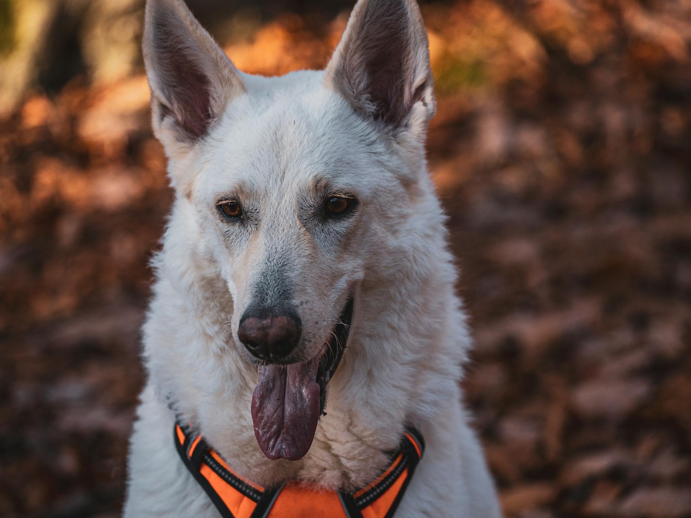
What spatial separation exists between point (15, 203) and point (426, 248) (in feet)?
22.8

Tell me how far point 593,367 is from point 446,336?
281cm

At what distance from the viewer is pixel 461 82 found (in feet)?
27.5

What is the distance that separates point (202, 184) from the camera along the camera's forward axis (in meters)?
2.59

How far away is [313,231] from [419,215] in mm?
484

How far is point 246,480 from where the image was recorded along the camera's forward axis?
246 centimetres

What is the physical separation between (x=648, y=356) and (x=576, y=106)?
383cm

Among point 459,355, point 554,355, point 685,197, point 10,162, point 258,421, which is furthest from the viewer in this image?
point 10,162

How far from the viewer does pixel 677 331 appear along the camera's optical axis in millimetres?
5162

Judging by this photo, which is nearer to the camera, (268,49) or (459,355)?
(459,355)

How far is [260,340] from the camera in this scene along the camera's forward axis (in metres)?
2.19

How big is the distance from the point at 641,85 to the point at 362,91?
19.6ft

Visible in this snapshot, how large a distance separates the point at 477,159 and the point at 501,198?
675mm

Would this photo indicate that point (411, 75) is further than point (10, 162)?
No

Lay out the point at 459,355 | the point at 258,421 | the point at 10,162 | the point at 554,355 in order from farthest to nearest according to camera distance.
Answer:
the point at 10,162
the point at 554,355
the point at 459,355
the point at 258,421

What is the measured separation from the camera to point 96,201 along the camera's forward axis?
7.94 m

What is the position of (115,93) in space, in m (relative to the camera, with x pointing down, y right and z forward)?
(-2.28, -3.16, 8.72)

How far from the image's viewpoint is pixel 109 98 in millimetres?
8660

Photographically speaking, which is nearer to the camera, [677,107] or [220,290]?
[220,290]

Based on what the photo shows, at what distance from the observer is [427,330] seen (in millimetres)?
2688

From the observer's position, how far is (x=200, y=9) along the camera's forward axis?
9.50 meters

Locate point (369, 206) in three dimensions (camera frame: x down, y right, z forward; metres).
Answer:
(-0.21, 0.10, 2.55)

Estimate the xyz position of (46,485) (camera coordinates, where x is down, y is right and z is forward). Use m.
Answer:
(1.52, -2.01, 4.27)
